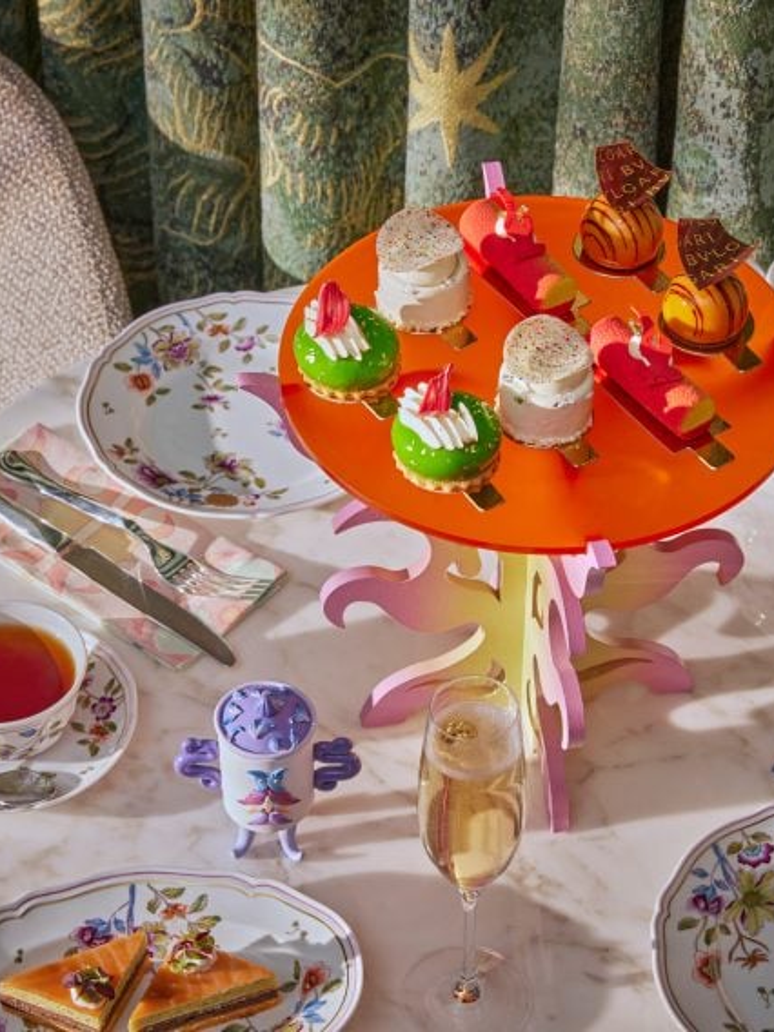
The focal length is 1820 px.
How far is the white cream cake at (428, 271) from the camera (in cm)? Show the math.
Opposite edges: (422, 207), (422, 333)
True span ≈ 11.0 cm
Span in pixels = 333 − 207 = 126 px
Distance from the camera = focal length × true span / span in pixels = 1820 × 11.0 / 126 = 158.9 cm
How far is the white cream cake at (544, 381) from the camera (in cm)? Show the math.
Opposite edges: (544, 314), (544, 448)
True span ≈ 10.8 cm
Span in pixels = 448 − 314 = 134 px
Distance from the camera = focal length × true span / span in pixels = 1820 × 10.8 / 134 = 146.7 cm
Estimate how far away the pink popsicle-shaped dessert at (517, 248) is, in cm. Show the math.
Opposite edges: (494, 196), (571, 321)
True span ≈ 13.4 cm
Span in pixels = √((571 − 494)² + (321 − 196)²) = 147 px
Distance from the camera = focal length × true span / span in pixels = 1820 × 13.4 / 147 = 165.9 cm
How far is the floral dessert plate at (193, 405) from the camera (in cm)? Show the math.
Opposite edges: (91, 363), (340, 494)
True span ≈ 29.4 cm
Span in pixels = √((340 − 91)² + (494 − 363)²) = 281 px
Distance from the camera = focal length × true span / span in pixels = 1820 × 29.4 / 281 = 190.4 cm
